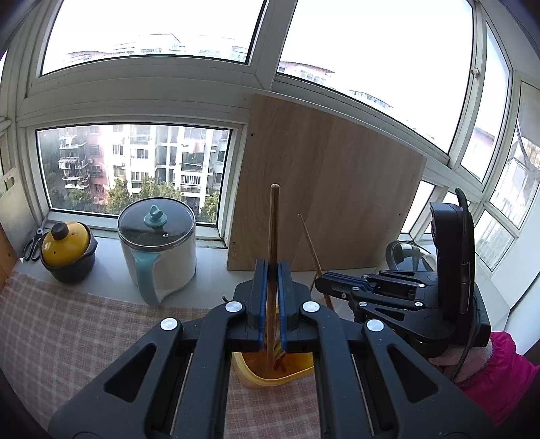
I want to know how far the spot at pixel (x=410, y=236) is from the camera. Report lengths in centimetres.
87.0 centimetres
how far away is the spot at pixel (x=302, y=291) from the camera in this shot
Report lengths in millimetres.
95 millimetres
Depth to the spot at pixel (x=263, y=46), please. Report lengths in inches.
12.4 inches
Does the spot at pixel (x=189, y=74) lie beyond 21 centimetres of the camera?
Yes
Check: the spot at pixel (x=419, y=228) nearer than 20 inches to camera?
No
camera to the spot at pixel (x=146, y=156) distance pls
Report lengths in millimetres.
445 millimetres
